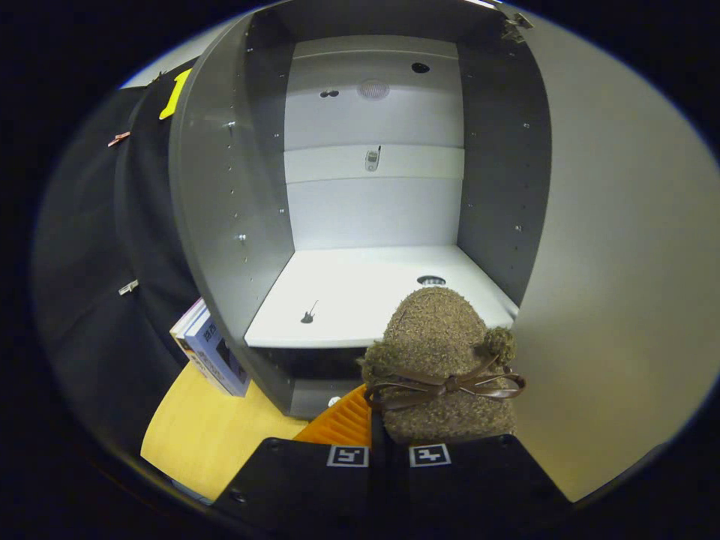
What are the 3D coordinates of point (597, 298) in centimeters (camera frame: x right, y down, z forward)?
(18.9, 2.4, 12.7)

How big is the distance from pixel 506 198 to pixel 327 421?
0.349m

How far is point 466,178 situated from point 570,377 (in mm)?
418

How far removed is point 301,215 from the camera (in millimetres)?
473

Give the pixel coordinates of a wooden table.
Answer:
(205, 435)

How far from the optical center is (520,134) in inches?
8.33

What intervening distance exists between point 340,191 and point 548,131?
1.210ft

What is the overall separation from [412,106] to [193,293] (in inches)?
32.95

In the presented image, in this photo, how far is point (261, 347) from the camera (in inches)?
11.50

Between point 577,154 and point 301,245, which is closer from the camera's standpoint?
point 577,154

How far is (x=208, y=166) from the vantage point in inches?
7.22

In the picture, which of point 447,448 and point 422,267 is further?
point 422,267

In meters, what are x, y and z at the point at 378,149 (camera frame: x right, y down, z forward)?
(0.027, -0.257, 0.406)

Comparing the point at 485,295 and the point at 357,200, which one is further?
the point at 357,200

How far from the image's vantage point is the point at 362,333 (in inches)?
9.92

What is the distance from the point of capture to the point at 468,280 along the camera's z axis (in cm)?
35.1

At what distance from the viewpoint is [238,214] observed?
0.845 ft

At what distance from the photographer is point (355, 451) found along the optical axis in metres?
0.061
